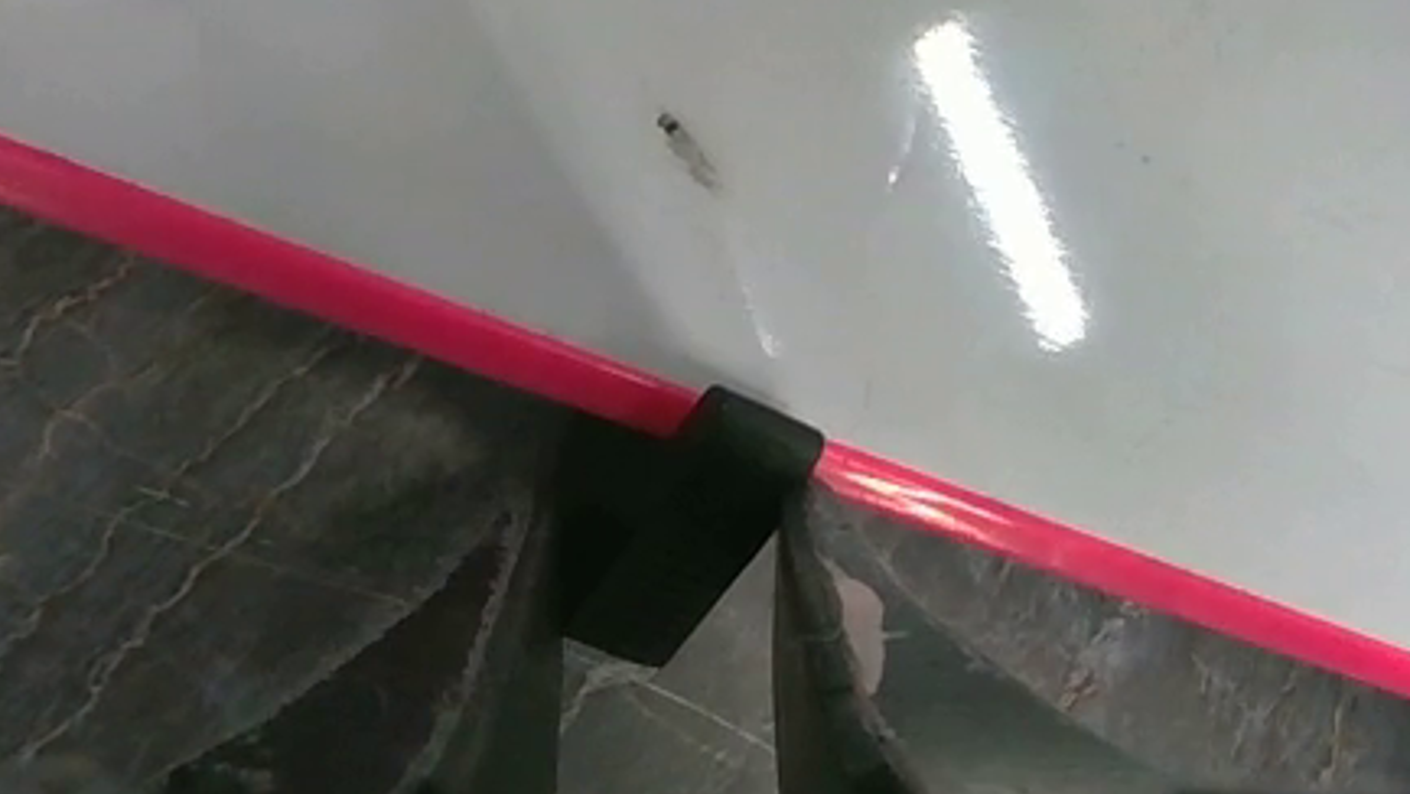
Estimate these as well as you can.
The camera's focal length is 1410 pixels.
<question>How wide is the black foot clip at <685, 515> where the fingers would close on it? Reply in plain English.</question>
<answer>Best guess: 2.2cm.</answer>
